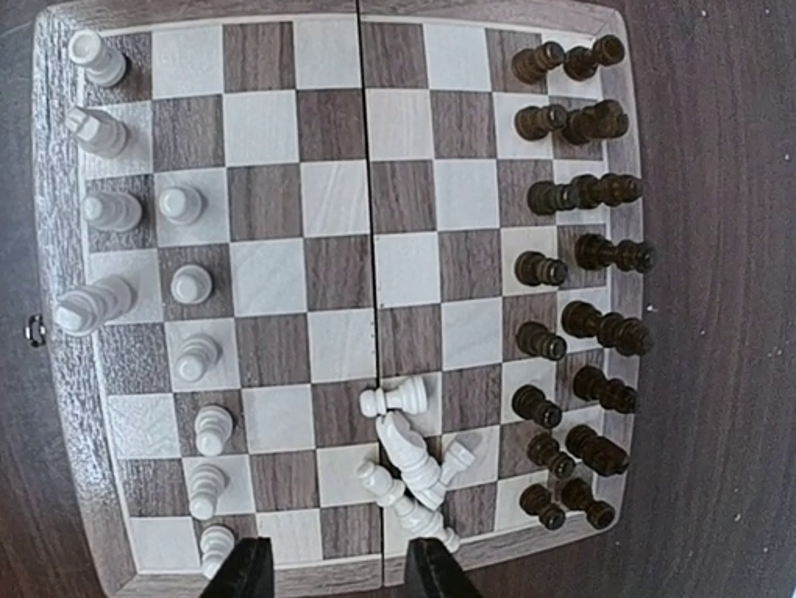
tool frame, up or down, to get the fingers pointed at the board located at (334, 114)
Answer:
Up.
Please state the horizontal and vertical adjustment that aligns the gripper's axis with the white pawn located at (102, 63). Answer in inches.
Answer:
Left 3.5 inches, up 3.6 inches.
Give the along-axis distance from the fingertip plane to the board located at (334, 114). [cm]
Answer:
15.7 centimetres.
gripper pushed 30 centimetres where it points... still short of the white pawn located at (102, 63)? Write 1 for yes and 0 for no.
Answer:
0
